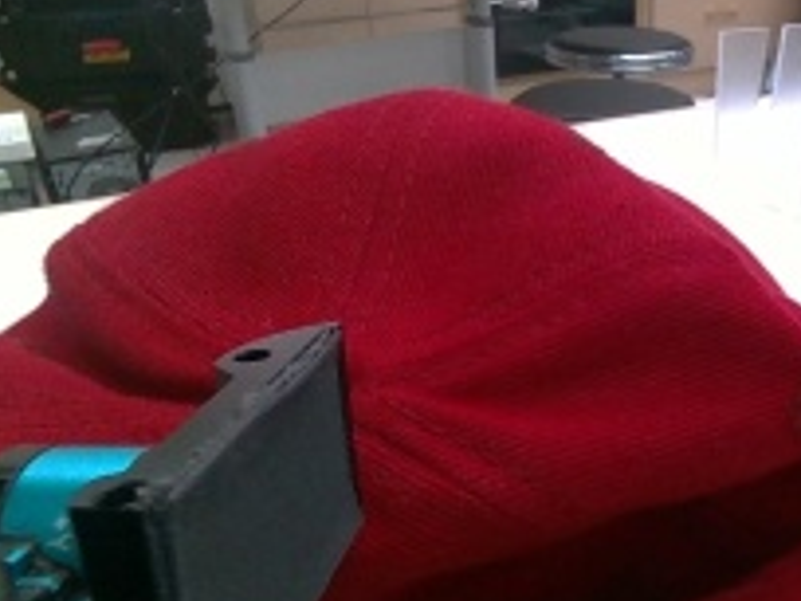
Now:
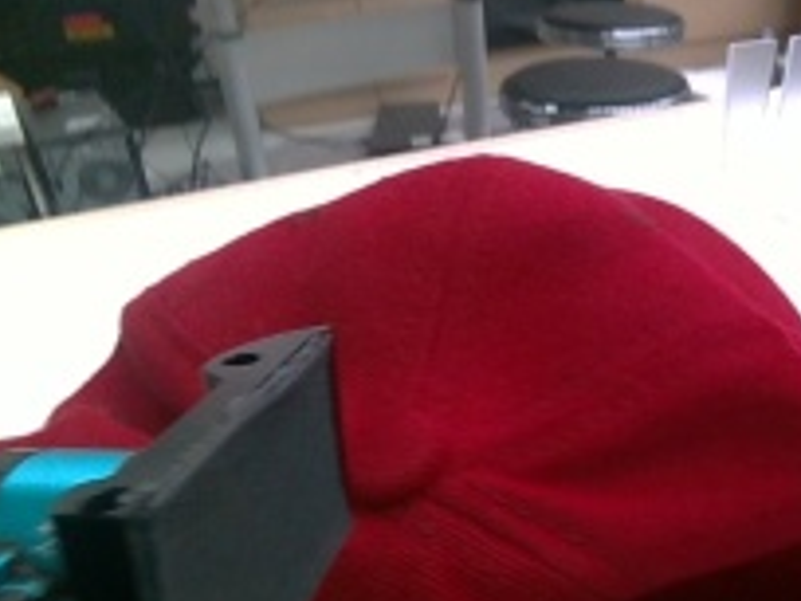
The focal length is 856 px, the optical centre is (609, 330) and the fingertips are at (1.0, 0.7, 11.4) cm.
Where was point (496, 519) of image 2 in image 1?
[407, 436]
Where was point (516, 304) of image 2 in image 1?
[450, 225]
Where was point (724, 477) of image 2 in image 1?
[664, 399]
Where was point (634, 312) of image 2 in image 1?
[573, 229]
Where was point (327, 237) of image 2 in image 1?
[259, 167]
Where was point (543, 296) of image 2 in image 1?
[481, 217]
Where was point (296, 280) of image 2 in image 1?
[227, 210]
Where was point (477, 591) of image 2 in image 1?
[380, 511]
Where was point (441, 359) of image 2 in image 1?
[366, 280]
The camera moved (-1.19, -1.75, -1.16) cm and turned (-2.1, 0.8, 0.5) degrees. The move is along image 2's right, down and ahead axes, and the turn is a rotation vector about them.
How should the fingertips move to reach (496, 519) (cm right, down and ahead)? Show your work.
Same point in image 1: (407, 436)
Lens distortion: small
With the camera's turn undone = (407, 436) rotated by (2.1, -0.8, -0.5) degrees = (396, 406)
Shift in y = 406 − 519 = -113 px
Pixels from centre = 406 − 330 = 76 px
Depth = (focal length × move down − pixels from centre × move ahead) / shift = (856 × (-1.75) − 76 × (-1.16)) / (-113) = (-1498 − (-88.16)) / (-113) = -1409.84 / (-113) = 12.5 cm
Right of the camera = (x − centre x) × depth / focal length = (496 − 609) × 12.5 / 856 = -1.7 cm
Down from the camera = (y − centre y) × depth / focal length = (519 − 330) × 12.5 / 856 = 2.8 cm
From the fingertips = (right, down, depth) − fingertips = (-1.7, 2.8, 12.5) − (1.0, 0.7, 11.4) = (-2.7, 2.1, 1.1) cm
Between the fingers? no
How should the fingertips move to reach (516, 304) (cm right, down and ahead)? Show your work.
Same point in image 1: (450, 225)
Lens distortion: small
With the camera's turn undone = (450, 225) rotated by (2.1, -0.8, -0.5) degrees = (436, 194)
Shift in y = 194 − 304 = -110 px
Pixels from centre = 194 − 330 = -136 px
Depth = (focal length × move down − pixels from centre × move ahead) / shift = (856 × (-1.75) − (-136) × (-1.16)) / (-110) = (-1498 − 157.76) / (-110) = -1655.76 / (-110) = 15.1 cm
Right of the camera = (x − centre x) × depth / focal length = (516 − 609) × 15.1 / 856 = -1.6 cm
Down from the camera = (y − centre y) × depth / focal length = (304 − 330) × 15.1 / 856 = -0.5 cm
From the fingertips = (right, down, depth) − fingertips = (-1.6, -0.5, 15.1) − (1.0, 0.7, 11.4) = (-2.6, -1.2, 3.7) cm
Between the fingers? no
